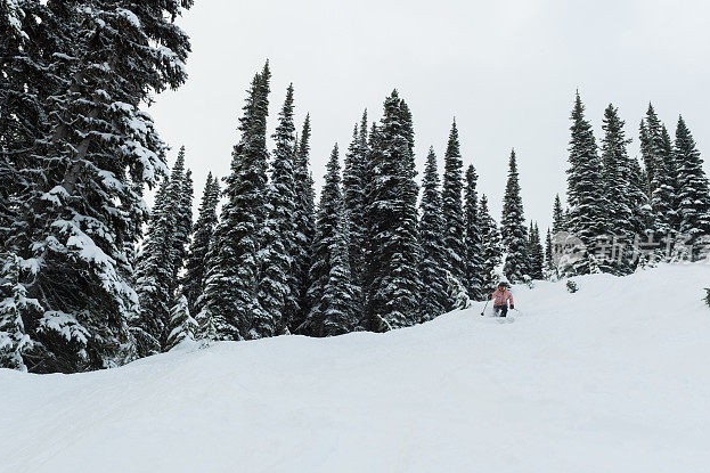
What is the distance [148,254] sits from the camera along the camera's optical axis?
32549 millimetres

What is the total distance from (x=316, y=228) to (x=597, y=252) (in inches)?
891

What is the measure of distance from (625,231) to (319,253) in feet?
83.0

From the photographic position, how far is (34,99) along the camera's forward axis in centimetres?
1266

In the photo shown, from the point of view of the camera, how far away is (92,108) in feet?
37.9

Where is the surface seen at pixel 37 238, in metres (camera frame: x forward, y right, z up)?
(10.63, -7.47, -0.06)

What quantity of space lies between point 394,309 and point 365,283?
4.95 metres

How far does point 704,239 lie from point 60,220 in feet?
133

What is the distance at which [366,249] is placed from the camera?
110 feet

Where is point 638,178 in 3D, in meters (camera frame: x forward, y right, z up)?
(47.58, 29.12, 5.91)

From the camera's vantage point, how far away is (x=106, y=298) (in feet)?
36.4

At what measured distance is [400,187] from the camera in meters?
32.1

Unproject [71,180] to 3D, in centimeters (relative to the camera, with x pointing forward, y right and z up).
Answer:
(1091, -681, 133)

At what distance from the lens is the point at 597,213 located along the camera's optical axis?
124 feet

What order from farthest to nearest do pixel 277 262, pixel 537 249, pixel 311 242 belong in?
pixel 537 249 > pixel 311 242 > pixel 277 262

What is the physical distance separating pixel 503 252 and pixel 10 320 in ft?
131

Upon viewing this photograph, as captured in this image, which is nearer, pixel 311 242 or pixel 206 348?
pixel 206 348

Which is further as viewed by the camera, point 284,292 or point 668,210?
point 668,210

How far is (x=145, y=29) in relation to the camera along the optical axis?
12335 millimetres

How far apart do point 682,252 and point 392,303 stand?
17.6m

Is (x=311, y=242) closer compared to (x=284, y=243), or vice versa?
(x=284, y=243)

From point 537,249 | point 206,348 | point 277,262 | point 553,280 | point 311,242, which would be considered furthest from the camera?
point 537,249

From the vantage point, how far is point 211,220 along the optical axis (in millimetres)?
42715
